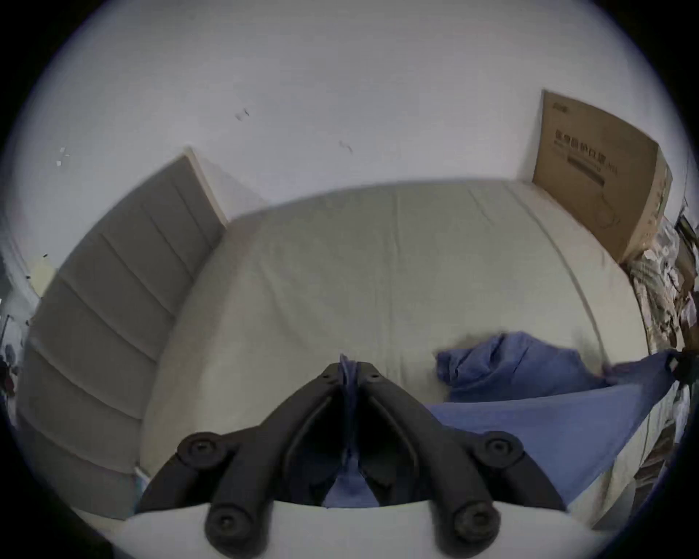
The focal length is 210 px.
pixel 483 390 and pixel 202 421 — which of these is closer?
pixel 483 390

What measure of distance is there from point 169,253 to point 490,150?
1.227 m

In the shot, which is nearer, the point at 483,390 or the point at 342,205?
the point at 483,390

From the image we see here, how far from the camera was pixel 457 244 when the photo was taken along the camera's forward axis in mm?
458

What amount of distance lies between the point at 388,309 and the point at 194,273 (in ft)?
2.051

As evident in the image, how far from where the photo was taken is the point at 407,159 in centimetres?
68.3

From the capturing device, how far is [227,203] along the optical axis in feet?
2.485

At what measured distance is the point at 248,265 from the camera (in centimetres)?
54.1

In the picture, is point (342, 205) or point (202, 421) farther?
point (342, 205)

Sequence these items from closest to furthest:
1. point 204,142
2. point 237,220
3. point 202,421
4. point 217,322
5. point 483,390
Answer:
point 483,390 → point 202,421 → point 217,322 → point 204,142 → point 237,220

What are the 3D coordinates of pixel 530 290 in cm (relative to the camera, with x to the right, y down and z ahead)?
(38.6, 2.2, 33.1)

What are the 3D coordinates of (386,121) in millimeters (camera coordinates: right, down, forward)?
(127, -552, 576)

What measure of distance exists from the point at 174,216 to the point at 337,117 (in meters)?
0.628

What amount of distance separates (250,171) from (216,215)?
23.1cm

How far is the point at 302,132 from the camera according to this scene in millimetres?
593

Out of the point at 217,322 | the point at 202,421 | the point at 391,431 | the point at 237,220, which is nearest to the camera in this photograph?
the point at 391,431

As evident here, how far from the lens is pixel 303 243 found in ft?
1.825

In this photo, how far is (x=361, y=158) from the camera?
679 millimetres

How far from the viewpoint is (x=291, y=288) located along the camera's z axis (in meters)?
0.449

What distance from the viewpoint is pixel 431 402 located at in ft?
0.829

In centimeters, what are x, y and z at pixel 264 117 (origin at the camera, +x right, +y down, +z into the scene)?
(-29.3, -56.3, 52.9)

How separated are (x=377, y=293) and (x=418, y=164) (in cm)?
59.8

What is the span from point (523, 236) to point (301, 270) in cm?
61.3
